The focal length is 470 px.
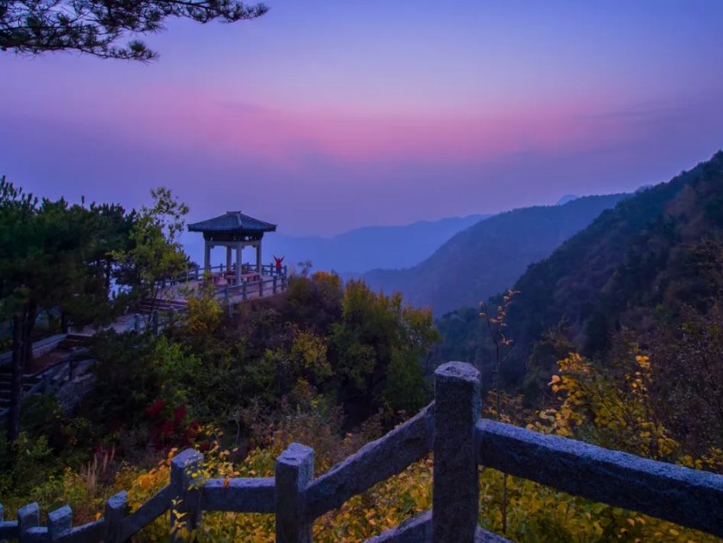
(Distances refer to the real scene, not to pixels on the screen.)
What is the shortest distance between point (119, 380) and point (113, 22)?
29.2 ft

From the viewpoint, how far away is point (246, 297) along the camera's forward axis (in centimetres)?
2111

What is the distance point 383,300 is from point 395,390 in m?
4.23

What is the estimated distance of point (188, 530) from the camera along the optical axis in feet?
9.59

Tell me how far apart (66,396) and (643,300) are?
90.3 feet

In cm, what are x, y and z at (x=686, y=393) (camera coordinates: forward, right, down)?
(499, 339, 128)

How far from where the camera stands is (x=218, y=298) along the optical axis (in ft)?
63.5

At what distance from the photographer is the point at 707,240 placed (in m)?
7.69

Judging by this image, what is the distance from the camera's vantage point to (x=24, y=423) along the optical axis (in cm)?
1066

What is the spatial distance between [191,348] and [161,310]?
7.58 feet

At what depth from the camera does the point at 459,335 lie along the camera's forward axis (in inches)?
2046

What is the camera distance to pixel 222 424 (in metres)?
13.6

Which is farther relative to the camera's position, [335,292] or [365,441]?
[335,292]

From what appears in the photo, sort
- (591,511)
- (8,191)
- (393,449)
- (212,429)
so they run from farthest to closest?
1. (8,191)
2. (212,429)
3. (591,511)
4. (393,449)

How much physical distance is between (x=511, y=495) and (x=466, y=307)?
58.4 meters

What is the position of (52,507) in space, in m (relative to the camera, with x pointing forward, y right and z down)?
(6.13, -4.09, 3.12)

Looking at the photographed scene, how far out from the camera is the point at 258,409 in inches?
475

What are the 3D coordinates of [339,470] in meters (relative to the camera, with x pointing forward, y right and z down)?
(2.30, -0.11, 0.98)

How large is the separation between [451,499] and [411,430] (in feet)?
1.00

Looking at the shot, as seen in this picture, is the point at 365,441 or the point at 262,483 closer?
the point at 262,483

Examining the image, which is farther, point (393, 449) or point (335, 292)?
point (335, 292)

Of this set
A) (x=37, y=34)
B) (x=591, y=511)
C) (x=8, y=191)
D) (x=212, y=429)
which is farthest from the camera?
(x=8, y=191)

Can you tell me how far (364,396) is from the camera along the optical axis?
20568mm
